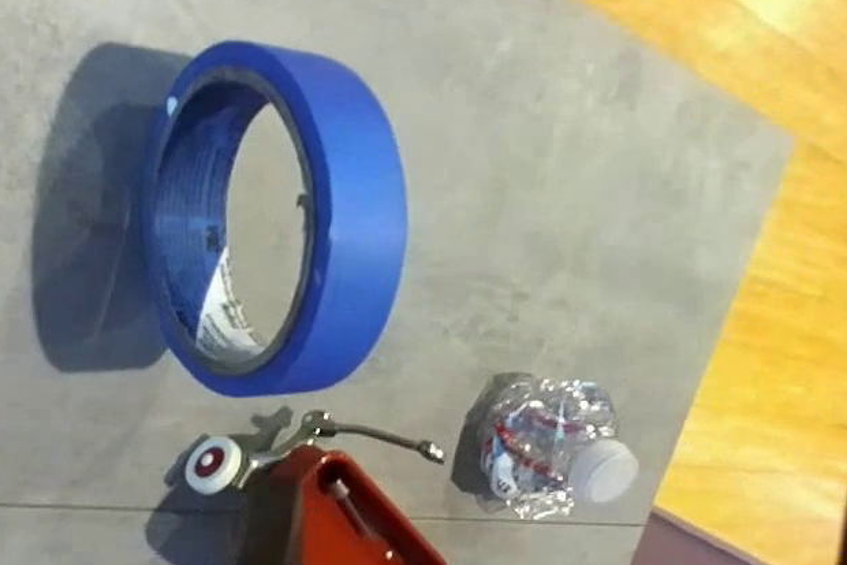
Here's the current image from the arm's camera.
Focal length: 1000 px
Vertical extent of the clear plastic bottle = 5.4 centimeters
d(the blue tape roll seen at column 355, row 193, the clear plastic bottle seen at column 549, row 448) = 22.0 centimeters
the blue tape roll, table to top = 9.3 centimeters
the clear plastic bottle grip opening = 6.1 centimeters
